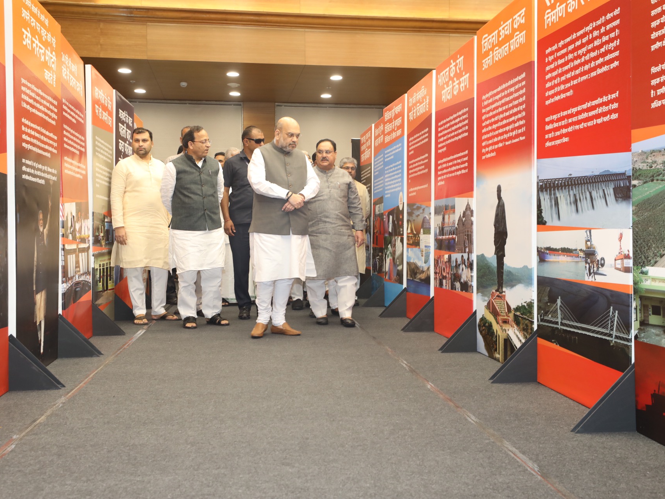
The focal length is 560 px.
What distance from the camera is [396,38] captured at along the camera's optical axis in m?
8.23

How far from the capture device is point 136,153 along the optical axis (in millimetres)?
4771

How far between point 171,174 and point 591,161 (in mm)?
3140

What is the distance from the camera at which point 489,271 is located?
3232 millimetres

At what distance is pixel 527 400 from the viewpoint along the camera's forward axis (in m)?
2.41

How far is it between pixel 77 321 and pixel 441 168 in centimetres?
273

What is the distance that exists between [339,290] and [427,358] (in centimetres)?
152

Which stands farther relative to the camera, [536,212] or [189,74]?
[189,74]

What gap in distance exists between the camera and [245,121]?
9958 mm

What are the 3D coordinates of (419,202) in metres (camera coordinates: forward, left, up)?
(4.56, -0.71, 0.38)

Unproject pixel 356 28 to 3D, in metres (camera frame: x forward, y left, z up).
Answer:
(8.12, -0.35, 3.22)

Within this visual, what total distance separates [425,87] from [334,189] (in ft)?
3.56

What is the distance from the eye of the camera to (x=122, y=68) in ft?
26.9

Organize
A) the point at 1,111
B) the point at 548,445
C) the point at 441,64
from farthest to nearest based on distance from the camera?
1. the point at 441,64
2. the point at 1,111
3. the point at 548,445

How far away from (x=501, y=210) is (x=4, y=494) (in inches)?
100

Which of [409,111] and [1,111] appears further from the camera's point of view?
[409,111]

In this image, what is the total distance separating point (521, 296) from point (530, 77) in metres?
1.09

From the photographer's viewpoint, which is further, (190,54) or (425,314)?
(190,54)

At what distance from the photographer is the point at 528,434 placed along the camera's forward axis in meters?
1.98

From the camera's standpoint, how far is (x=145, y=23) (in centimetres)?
777

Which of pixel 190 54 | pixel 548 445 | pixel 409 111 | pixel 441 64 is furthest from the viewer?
pixel 190 54

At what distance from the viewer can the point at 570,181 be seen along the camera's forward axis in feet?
7.86

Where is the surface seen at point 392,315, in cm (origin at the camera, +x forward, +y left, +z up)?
(497, -54, -59)
